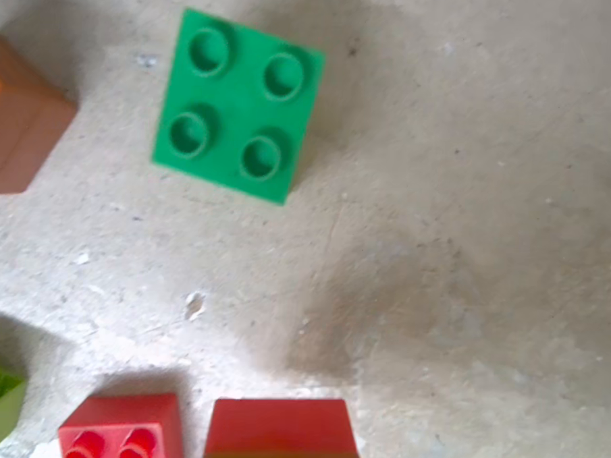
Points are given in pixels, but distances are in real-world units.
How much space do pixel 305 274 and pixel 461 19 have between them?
0.268ft

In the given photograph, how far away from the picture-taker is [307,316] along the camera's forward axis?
0.477 feet

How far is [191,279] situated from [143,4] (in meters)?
0.08

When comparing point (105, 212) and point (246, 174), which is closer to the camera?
point (246, 174)

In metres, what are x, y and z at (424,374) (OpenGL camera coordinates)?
(0.039, -0.045, -0.149)

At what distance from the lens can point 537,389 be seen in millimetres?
151

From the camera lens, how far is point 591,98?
5.59 inches

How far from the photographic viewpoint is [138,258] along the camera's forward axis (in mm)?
142

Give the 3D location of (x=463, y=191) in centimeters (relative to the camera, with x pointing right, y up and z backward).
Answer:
(4.7, 1.0, -14.3)

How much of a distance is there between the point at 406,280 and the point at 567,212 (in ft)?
0.17

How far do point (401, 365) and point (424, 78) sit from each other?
0.271ft

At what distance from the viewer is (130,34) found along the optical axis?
13.5 cm

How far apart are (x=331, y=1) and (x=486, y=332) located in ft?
0.34

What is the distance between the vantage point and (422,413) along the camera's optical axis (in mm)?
150

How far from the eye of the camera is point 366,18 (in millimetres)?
137

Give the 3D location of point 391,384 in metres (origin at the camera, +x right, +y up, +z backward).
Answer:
(0.028, -0.048, -0.149)

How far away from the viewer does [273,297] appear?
144 millimetres

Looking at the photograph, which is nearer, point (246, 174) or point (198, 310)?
point (246, 174)

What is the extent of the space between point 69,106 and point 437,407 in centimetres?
14.4

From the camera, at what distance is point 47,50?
0.443ft

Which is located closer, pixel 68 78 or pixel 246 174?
pixel 246 174
